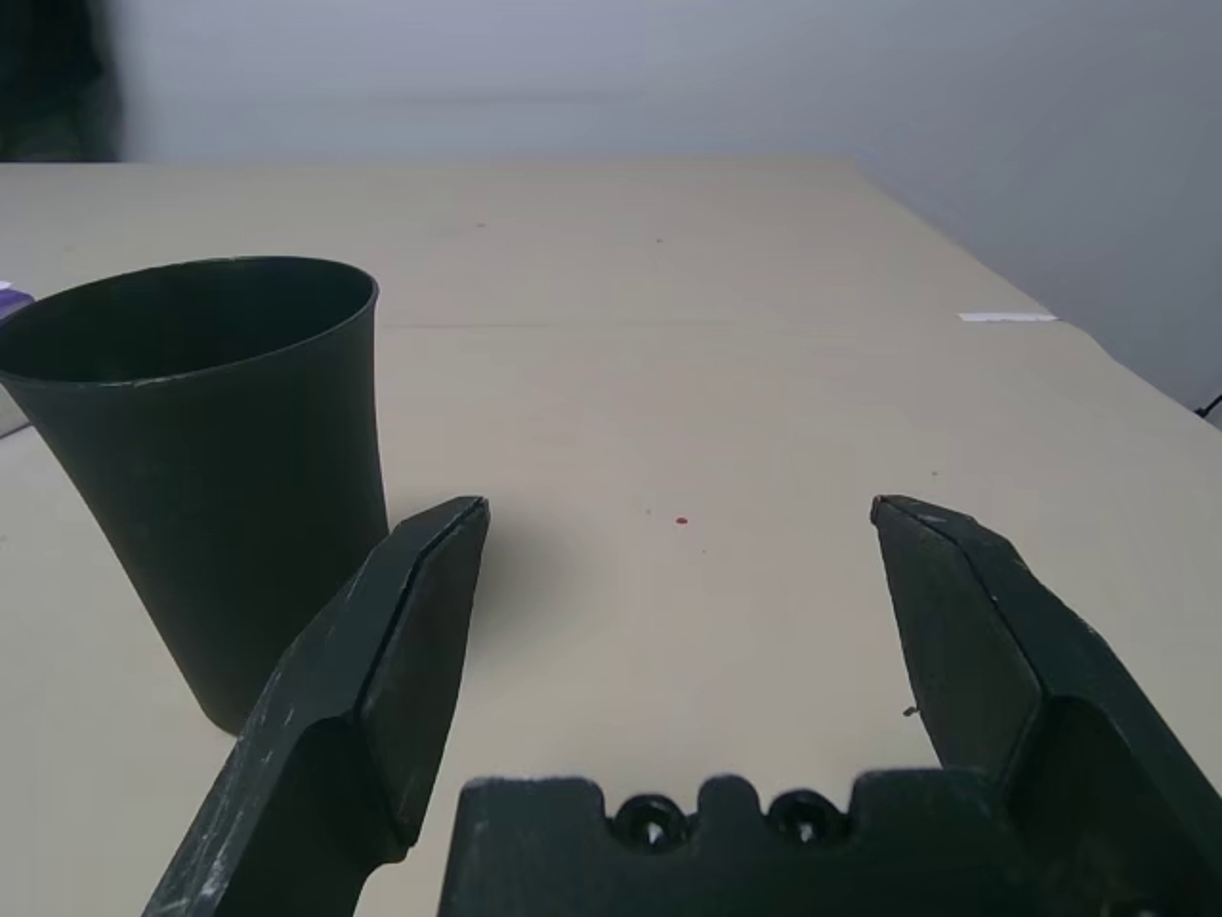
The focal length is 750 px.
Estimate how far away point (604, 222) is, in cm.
69.5
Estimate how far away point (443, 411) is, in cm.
37.7
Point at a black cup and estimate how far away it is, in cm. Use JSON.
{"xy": [197, 392], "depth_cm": 14.5}
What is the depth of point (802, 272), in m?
0.567
